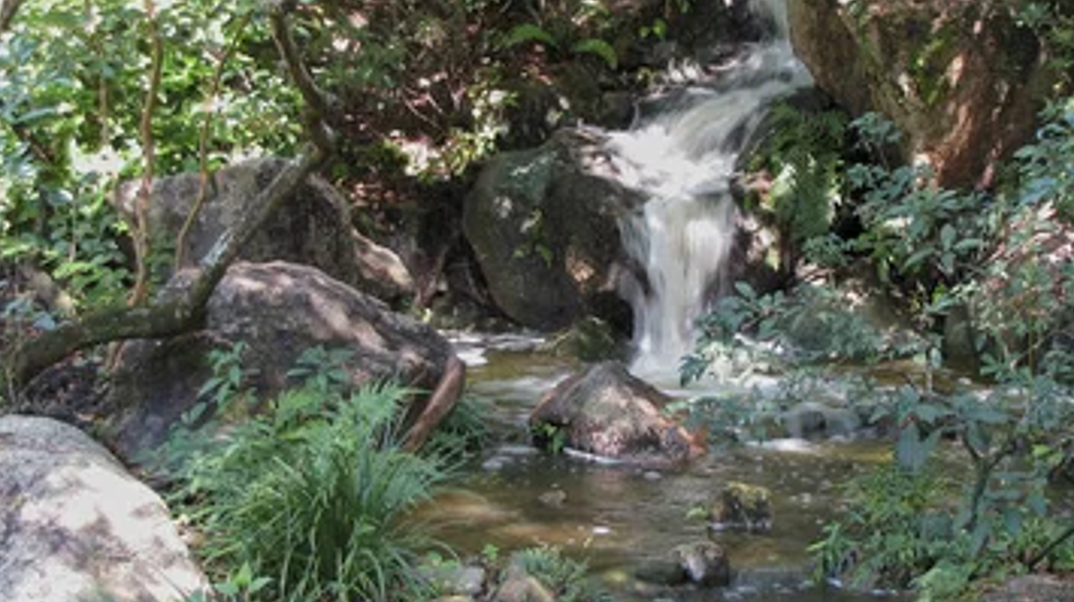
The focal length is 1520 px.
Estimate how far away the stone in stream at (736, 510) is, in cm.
843.0
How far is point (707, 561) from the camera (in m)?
7.488
